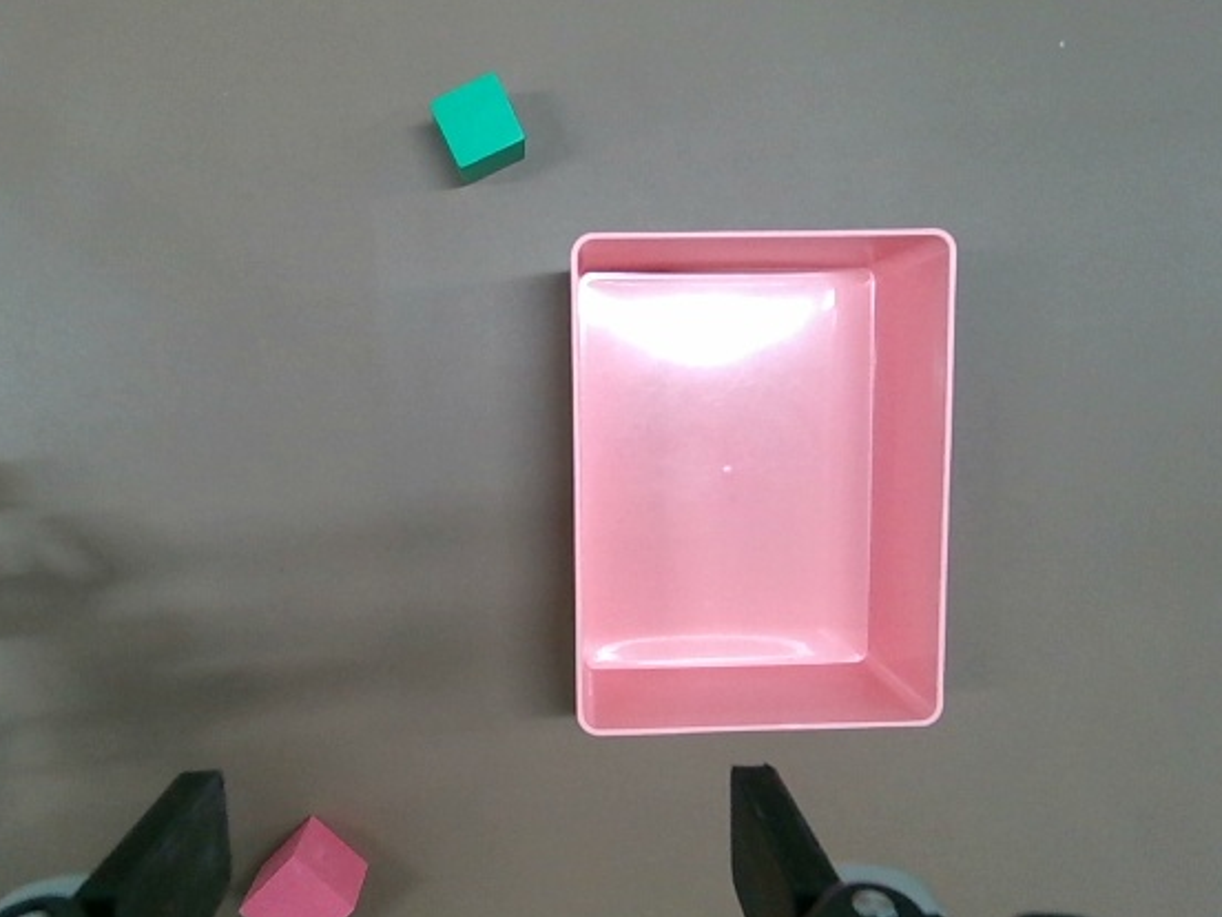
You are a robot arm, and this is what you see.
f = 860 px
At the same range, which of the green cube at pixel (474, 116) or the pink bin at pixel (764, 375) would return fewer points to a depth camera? the green cube
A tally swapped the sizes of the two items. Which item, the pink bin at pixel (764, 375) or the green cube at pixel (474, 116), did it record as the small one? the pink bin
